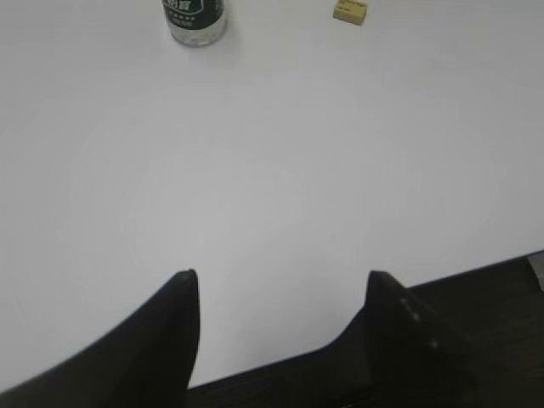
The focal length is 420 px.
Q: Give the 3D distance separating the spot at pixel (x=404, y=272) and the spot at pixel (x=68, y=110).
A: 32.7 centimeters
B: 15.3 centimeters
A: A: 32.7 centimeters
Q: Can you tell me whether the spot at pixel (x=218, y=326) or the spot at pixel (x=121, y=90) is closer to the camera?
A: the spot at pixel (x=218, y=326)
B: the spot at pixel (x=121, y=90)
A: A: the spot at pixel (x=218, y=326)
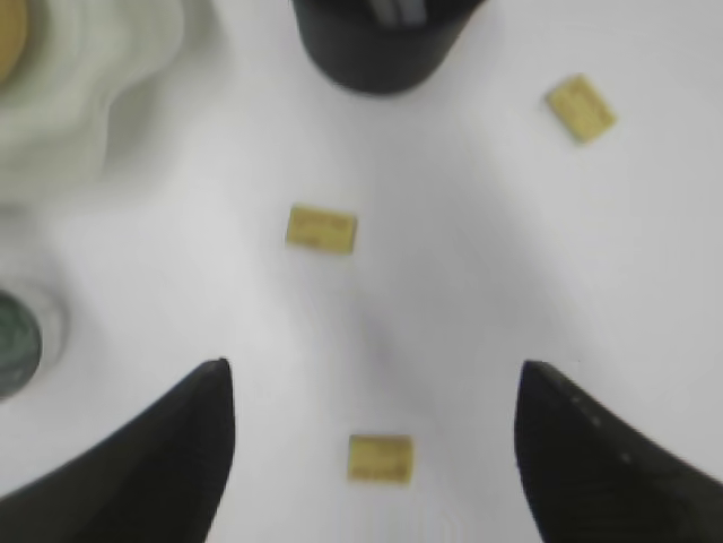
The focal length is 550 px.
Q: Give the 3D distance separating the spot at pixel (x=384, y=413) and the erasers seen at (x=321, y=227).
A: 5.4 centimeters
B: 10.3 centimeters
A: B: 10.3 centimeters
